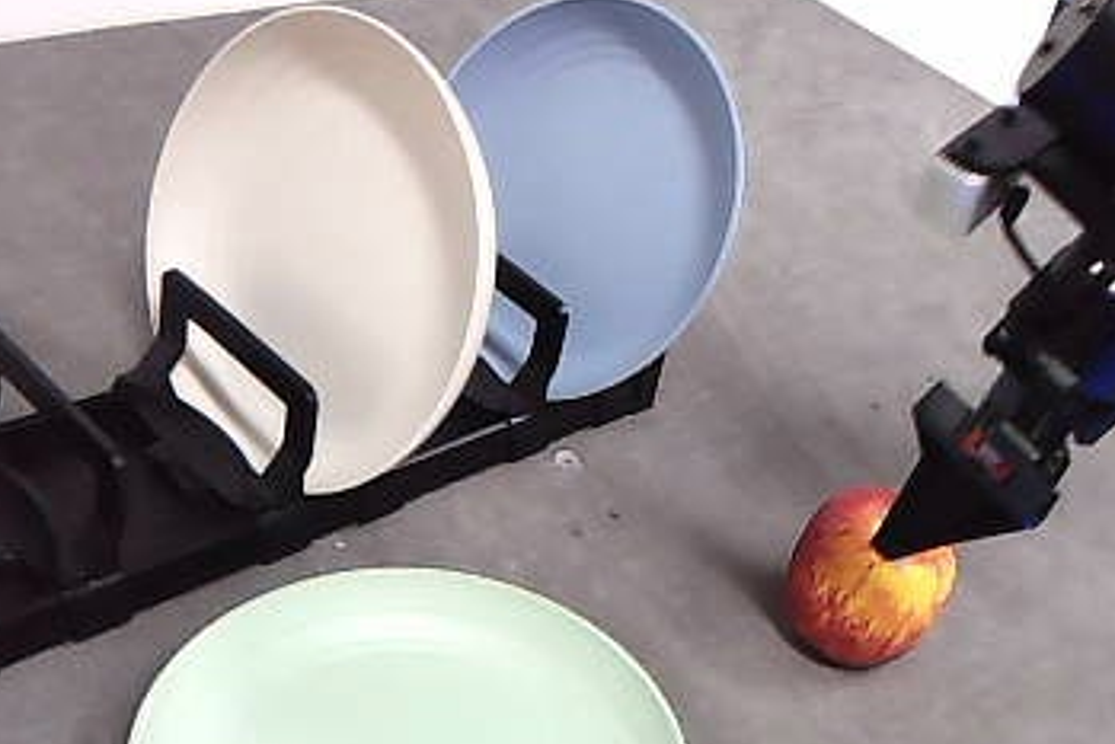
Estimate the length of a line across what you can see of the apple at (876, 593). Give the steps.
Actual size ≈ 6.9 cm
Endpoints: (808, 525), (921, 638)
Size in the image = sqrt((921 - 808)^2 + (638 - 525)^2) = 160 px
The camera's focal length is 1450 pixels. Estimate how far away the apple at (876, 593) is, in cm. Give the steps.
Depth = focal length * actual size / size in the image = 1450 * 6.9 / 160 = 62.5 cm
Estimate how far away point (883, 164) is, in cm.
104.1
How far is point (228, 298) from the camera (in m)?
0.66
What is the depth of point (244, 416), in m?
0.66
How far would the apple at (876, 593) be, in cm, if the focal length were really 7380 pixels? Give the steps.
Depth = focal length * actual size / size in the image = 7380 * 6.9 / 160 = 318.3 cm
